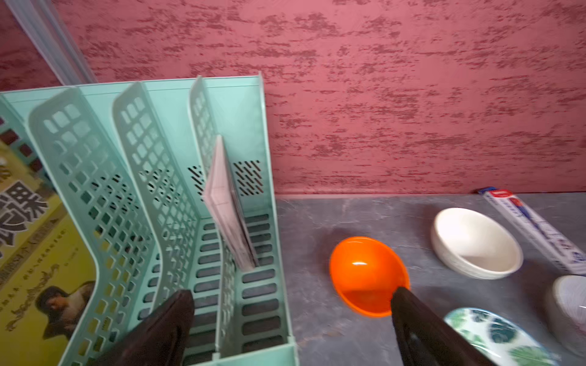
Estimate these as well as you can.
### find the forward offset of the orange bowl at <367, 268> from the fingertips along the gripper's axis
Estimated 18.6 cm.

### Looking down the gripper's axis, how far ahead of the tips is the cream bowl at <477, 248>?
About 21.2 cm along the axis.

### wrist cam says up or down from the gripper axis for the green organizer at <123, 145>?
It's up.

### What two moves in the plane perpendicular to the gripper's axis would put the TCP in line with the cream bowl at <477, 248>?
The in-plane displacement from the gripper axis to the cream bowl at <477, 248> amounts to 33.1 cm to the right and 17.6 cm down.

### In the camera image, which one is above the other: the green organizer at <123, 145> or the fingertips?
The green organizer at <123, 145> appears above the fingertips in the camera image.

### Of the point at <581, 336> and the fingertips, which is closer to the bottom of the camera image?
The point at <581, 336> is nearer the bottom of the camera image than the fingertips.

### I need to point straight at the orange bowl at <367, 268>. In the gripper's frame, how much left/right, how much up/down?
You'd move 13.0 cm to the right and 19.3 cm down.

